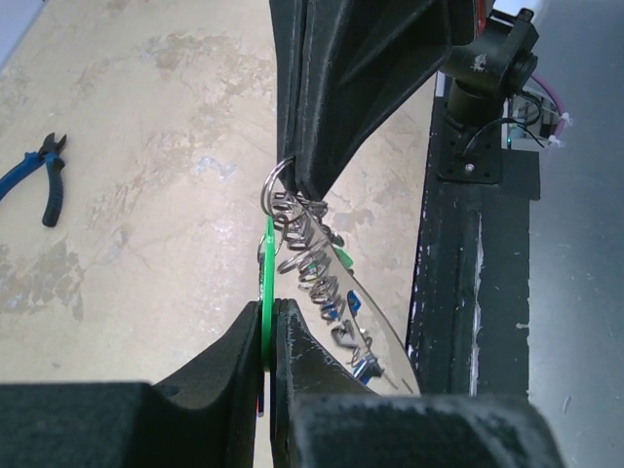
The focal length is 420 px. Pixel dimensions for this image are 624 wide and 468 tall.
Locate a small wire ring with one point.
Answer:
(276, 191)

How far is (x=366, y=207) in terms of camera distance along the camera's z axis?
50.2 centimetres

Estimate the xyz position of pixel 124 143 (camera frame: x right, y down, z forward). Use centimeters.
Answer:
(-26.8, -12.8, 58.6)

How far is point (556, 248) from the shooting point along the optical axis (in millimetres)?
450

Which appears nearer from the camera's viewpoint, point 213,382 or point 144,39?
point 213,382

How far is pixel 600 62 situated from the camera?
1.800ft

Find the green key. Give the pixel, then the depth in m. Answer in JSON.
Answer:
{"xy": [268, 264], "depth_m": 0.136}

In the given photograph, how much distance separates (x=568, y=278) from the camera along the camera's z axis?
1.429 ft

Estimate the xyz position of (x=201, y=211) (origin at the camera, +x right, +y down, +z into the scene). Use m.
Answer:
(-0.140, -0.029, 0.524)

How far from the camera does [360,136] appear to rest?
14.8cm

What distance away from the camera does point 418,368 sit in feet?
1.37

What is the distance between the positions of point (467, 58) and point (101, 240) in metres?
0.47

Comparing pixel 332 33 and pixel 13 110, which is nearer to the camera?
pixel 332 33

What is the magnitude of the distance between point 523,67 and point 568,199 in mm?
157

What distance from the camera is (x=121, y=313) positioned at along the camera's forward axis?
1.562ft

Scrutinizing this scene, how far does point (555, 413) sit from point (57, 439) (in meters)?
0.45

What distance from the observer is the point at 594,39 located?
1.861 ft

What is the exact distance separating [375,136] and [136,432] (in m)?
0.54

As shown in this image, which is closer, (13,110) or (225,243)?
(225,243)
